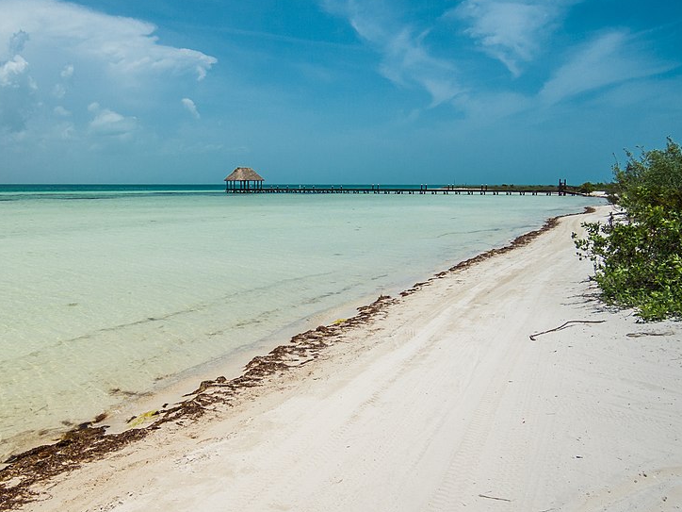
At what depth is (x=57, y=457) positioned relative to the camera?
11.9ft

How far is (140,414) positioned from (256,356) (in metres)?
1.63

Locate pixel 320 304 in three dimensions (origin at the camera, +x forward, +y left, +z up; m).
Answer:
(8.66, 0.34, -0.81)

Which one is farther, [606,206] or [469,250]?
[606,206]

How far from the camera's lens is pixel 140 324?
733 cm

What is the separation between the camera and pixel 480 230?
22.6 metres

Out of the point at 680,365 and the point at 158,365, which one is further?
the point at 158,365

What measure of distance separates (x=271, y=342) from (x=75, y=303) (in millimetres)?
4108

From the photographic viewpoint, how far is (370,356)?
5.21 metres

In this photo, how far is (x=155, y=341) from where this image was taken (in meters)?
6.56

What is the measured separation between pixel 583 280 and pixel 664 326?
138 inches

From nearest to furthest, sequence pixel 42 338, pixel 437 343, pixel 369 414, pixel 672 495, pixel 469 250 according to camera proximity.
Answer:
1. pixel 672 495
2. pixel 369 414
3. pixel 437 343
4. pixel 42 338
5. pixel 469 250

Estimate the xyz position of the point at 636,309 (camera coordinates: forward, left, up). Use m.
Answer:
(5.44, -3.14, -0.57)

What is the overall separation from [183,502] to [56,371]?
3.59 meters

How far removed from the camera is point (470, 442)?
3118mm

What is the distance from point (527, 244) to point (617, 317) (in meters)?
10.6

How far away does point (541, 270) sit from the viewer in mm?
10100

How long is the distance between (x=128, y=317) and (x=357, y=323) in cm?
352

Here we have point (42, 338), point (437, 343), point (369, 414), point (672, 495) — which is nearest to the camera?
point (672, 495)

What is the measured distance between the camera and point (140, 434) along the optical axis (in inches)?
153

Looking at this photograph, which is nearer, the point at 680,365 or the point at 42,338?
the point at 680,365

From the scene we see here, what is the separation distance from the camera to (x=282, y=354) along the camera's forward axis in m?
5.80

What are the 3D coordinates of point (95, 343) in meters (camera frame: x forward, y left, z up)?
(6.47, 3.09, -1.10)
